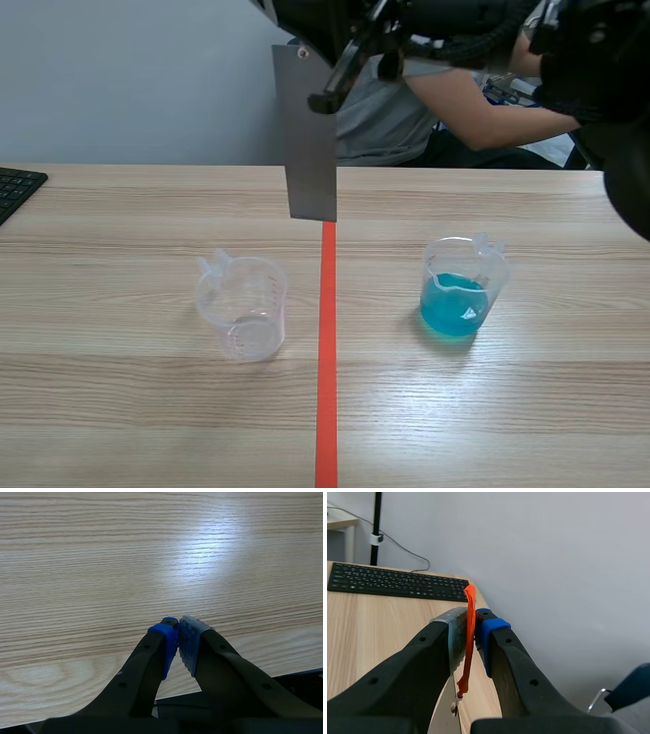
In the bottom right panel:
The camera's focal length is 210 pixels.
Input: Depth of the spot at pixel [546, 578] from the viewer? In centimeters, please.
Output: 75 cm.
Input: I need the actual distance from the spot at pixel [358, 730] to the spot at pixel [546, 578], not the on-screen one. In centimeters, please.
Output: 76 cm.
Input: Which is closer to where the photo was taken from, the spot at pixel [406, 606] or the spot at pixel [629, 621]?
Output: The spot at pixel [406, 606].
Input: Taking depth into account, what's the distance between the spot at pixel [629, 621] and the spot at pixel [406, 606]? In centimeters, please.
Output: 74 cm.
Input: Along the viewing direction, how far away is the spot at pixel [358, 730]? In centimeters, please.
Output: 4 cm.
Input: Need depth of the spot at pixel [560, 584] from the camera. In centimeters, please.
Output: 75 cm.
